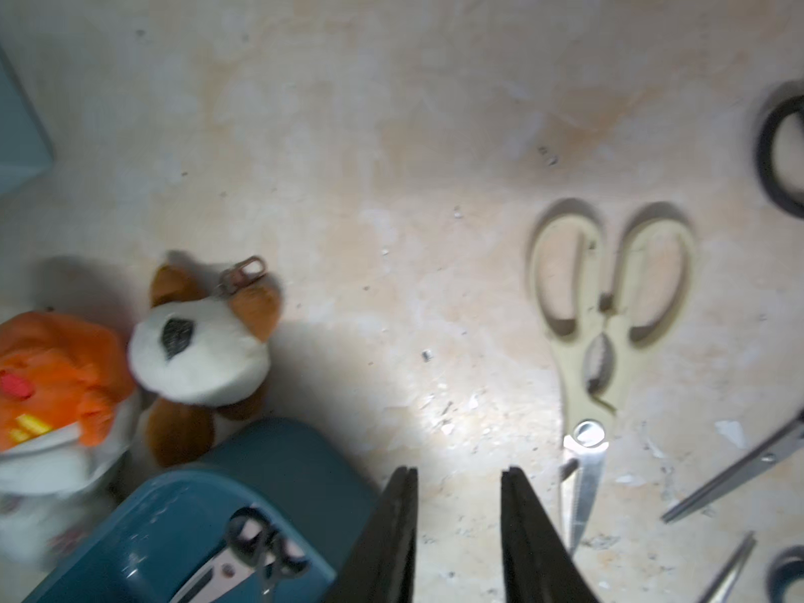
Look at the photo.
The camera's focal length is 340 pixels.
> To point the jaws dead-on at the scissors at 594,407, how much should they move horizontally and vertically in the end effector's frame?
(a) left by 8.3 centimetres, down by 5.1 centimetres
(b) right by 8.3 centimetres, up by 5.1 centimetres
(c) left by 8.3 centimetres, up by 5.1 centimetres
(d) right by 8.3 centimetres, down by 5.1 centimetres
d
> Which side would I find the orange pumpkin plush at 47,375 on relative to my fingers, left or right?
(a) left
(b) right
a
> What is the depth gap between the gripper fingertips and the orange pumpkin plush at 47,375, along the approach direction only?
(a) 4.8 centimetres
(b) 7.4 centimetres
b
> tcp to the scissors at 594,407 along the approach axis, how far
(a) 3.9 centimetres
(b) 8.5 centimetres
b
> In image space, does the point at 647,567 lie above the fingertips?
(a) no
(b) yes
a
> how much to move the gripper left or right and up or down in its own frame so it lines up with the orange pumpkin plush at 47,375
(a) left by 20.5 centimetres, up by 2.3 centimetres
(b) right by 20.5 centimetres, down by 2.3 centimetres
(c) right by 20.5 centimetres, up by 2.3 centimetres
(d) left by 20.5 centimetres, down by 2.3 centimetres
d
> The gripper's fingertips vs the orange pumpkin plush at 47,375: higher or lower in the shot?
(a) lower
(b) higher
a
